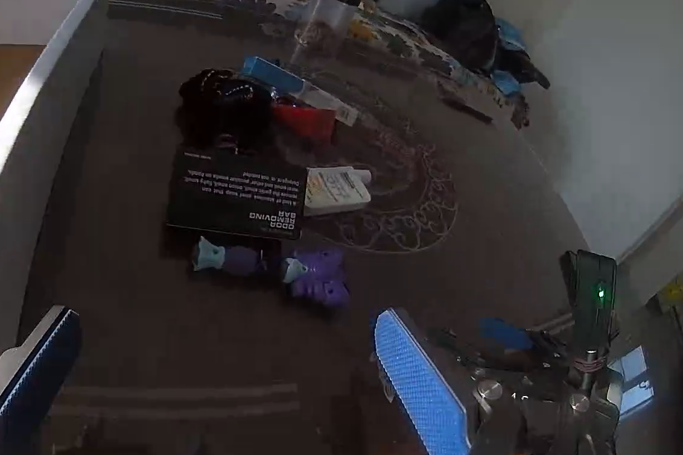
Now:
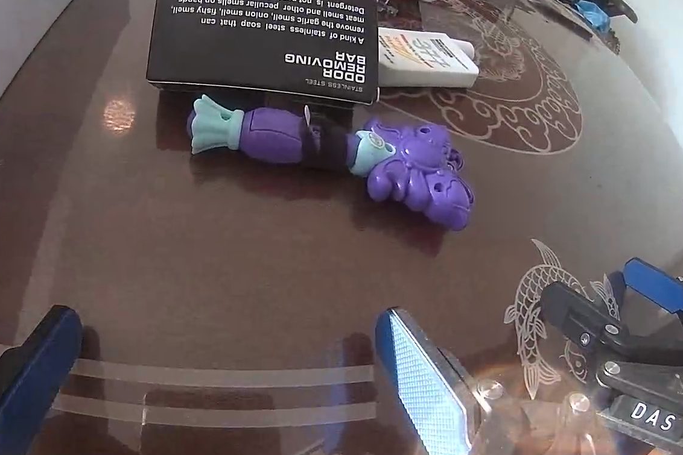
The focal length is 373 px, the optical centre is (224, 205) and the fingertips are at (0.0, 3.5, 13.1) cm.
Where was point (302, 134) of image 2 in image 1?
[256, 261]
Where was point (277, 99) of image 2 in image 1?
[243, 239]
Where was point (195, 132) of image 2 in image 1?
[200, 262]
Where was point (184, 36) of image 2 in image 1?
[191, 199]
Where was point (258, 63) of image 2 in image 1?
[233, 218]
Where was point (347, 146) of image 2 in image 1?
[280, 267]
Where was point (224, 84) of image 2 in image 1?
[213, 230]
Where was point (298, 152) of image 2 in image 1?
[253, 270]
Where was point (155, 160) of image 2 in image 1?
[162, 264]
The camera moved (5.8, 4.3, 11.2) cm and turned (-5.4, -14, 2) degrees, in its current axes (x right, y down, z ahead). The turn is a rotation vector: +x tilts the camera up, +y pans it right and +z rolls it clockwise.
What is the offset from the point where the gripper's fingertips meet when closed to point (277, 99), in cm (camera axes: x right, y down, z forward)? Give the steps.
Match in image 1: (243, 239)
Lens distortion: small
Corrected for the turn = (243, 239) rotated by (5.4, 14, -2) degrees = (338, 202)
Disparity in y = 202 - 99 = 103 px
Pixels from centre = 202 - 205 = -3 px
Depth = (focal length * move down - pixels from centre * move ahead) / disparity = (373 * 4.3 - (-3) * 11.2) / 103 = (1603.9 - (-33.6)) / 103 = 1637.5 / 103 = 15.9 cm
Right of the camera ~ 2.4 cm
Down from the camera ~ -4.7 cm
Offset = (right, down, depth) - fingertips = (2.4, -4.7, 15.9) - (0.0, 3.5, 13.1) = (2.4, -8.2, 2.8) cm
If I closed now, would that point be between the fingertips? no
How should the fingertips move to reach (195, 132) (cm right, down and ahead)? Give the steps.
Match in image 1: (200, 262)
Lens distortion: small
Corrected for the turn = (200, 262) rotated by (5.4, 14, -2) degrees = (293, 226)
Disparity in x = 293 - 195 = 98 px
Pixels from centre = 293 - 224 = 69 px
Depth = (focal length * move right - pixels from centre * move ahead) / disparity = (373 * 5.8 - 69 * 11.2) / 98 = (2163.4 - 772.8) / 98 = 1390.6 / 98 = 14.2 cm
Right of the camera = (x - centre x) * depth / focal length = (195 - 224) * 14.2 / 373 = -1.1 cm
Down from the camera = (y - centre y) * depth / focal length = (132 - 205) * 14.2 / 373 = -2.8 cm
Offset = (right, down, depth) - fingertips = (-1.1, -2.8, 14.2) - (0.0, 3.5, 13.1) = (-1.1, -6.3, 1.1) cm
If I closed now, would that point be between the fingertips? no
